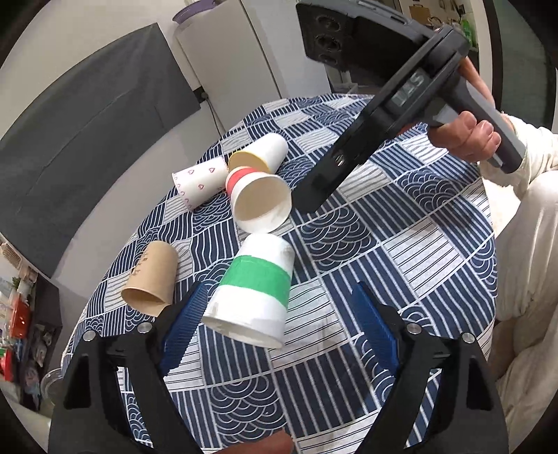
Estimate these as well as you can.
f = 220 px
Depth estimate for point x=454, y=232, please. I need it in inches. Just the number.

7.2

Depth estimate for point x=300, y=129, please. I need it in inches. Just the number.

17.0

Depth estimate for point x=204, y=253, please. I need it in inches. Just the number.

10.9

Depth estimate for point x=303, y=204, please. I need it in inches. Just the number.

5.2

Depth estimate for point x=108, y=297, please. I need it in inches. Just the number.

11.3

